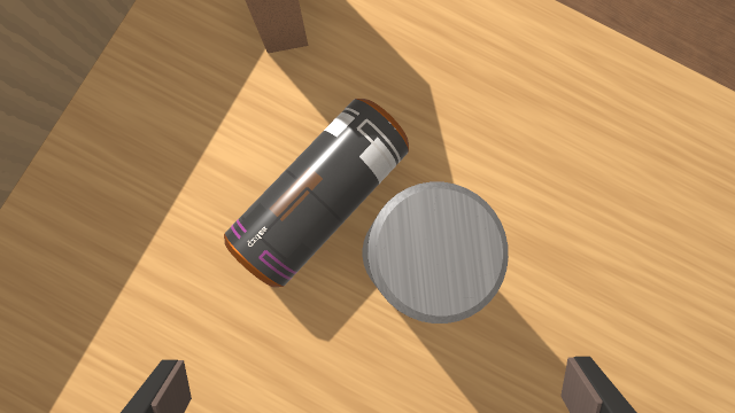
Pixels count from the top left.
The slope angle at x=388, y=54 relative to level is 0 deg.
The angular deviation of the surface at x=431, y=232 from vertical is 90 deg.
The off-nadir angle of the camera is 7 deg.
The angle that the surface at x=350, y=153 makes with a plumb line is 86 deg.
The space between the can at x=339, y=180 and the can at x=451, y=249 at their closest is 1.5 centimeters.
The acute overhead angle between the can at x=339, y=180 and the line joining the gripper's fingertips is 47 deg.
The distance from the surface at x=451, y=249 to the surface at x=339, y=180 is 9.9 centimeters.
